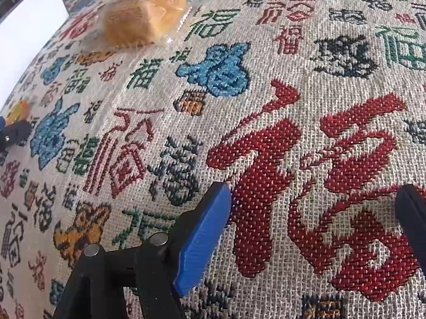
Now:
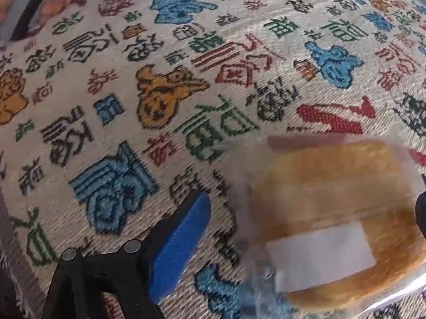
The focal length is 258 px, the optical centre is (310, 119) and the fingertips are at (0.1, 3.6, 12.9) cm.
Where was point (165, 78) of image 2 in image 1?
[75, 229]
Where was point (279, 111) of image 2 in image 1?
[189, 180]
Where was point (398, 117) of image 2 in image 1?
[327, 75]
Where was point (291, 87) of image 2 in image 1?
[186, 139]
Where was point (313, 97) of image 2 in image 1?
[215, 131]
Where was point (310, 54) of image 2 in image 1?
[187, 80]
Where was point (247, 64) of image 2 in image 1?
[130, 147]
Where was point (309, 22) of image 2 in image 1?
[170, 44]
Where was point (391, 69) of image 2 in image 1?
[284, 27]
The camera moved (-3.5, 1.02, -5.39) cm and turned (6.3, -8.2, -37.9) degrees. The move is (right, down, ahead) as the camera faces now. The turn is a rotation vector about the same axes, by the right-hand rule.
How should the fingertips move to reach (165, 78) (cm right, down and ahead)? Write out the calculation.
Match in image 1: (75, 229)
Lens distortion: too large to triangulate
Depth ≈ 16.6 cm
Right of the camera ≈ -10.7 cm
Down from the camera ≈ -3.0 cm
Offset = (right, down, depth) - fingertips = (-10.7, -3.0, 16.6) - (0.1, 3.6, 12.9) = (-10.8, -6.6, 3.7) cm
If I closed now, would that point be between the fingertips? no
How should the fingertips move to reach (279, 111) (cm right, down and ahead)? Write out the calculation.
Match in image 1: (189, 180)
Lens distortion: too large to triangulate
Depth ≈ 18.2 cm
Right of the camera = (x - centre x) · depth / focal length = (279 - 310) · 18.2 / 258 = -2.2 cm
Down from the camera = (y - centre y) · depth / focal length = (111 - 119) · 18.2 / 258 = -0.6 cm
Offset = (right, down, depth) - fingertips = (-2.2, -0.6, 18.2) - (0.1, 3.6, 12.9) = (-2.3, -4.2, 5.3) cm
If I closed now, would that point be between the fingertips? no
